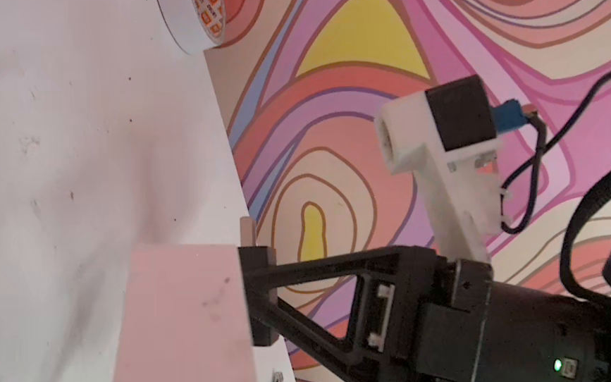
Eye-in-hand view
what is distance of pixel x=398, y=3 to the camera
Answer:
Close to 18.0 inches.
Which sits further from the lens, pixel x=418, y=27 or pixel x=529, y=280?
Answer:
The more distant is pixel x=529, y=280.
Pixel x=358, y=159 closer than 9.1 inches to the lens? Yes or no?
Answer:
no
From the camera's point of view, is pixel x=366, y=343 or pixel x=466, y=17 farther away?
Answer:
Probably pixel x=466, y=17.
Kindly provide the distance between pixel x=366, y=343 and pixel x=182, y=124.
Answer:
They're about 7.8 inches apart.
Camera-to-pixel x=182, y=124 range?
Answer:
Close to 13.4 inches.
Please give distance of pixel x=398, y=3 from pixel x=358, y=159.
Answer:
My estimate is 5.3 inches.
